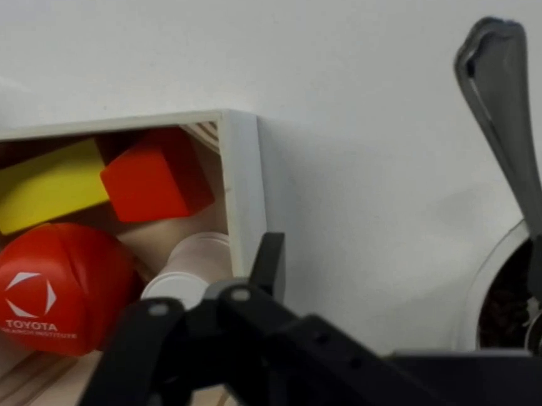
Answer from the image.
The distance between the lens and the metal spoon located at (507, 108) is 14.2 centimetres.
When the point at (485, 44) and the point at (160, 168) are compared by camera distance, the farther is the point at (160, 168).
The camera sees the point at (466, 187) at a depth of 22.5 centimetres.
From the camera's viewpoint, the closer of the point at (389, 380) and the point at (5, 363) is the point at (389, 380).
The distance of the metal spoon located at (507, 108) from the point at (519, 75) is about 1.1 centimetres.
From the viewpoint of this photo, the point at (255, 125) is 23.1 centimetres away.
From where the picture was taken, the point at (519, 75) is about 13.8 centimetres away.
